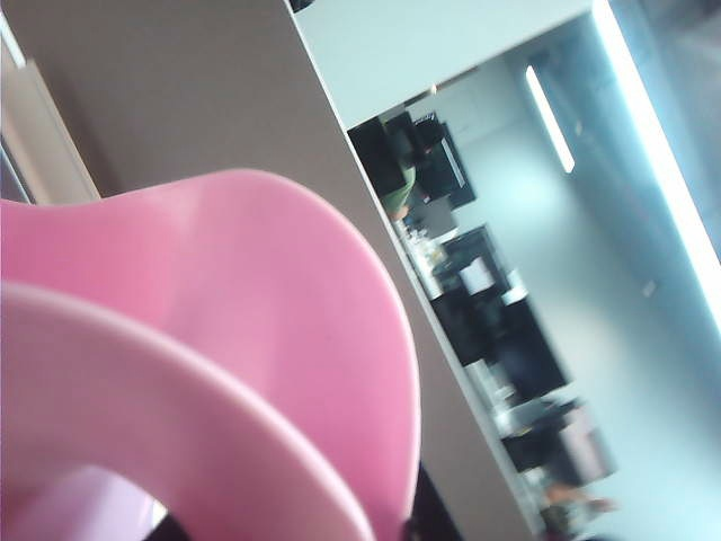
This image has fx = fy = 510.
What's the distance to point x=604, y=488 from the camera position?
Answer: The camera is 4.43 metres from point x=604, y=488.
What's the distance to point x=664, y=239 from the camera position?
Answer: The camera is 4.53 metres from point x=664, y=239.
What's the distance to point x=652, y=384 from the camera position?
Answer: The camera is 4.50 metres from point x=652, y=384.
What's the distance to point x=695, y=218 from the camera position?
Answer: The camera is 4.14 metres from point x=695, y=218.
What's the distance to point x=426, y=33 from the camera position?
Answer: The camera is 2.40 metres from point x=426, y=33.
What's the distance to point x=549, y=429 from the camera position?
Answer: The camera is 3.79 metres from point x=549, y=429.
